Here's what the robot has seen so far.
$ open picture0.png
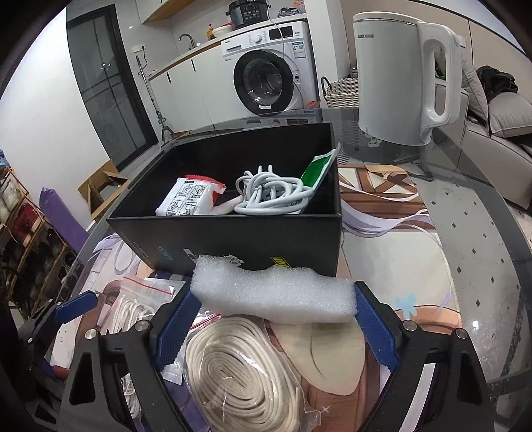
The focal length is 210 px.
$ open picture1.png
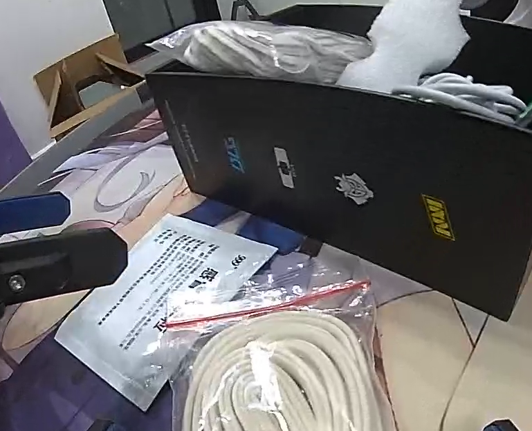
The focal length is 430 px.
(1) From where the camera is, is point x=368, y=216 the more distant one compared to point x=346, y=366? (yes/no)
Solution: yes
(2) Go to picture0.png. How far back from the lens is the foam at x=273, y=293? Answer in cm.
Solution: Looks like 10.2 centimeters.
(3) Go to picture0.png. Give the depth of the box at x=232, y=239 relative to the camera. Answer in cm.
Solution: 10.6 centimeters, roughly.
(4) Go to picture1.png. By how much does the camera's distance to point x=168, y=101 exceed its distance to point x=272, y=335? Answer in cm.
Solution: Looks like 6.3 centimeters.
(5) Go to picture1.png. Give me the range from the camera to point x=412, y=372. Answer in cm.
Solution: About 12.4 centimeters.
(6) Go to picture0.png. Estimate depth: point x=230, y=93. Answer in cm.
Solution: The camera is 131.0 centimeters from point x=230, y=93.
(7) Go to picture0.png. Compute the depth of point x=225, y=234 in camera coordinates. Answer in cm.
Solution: The depth is 10.4 centimeters.
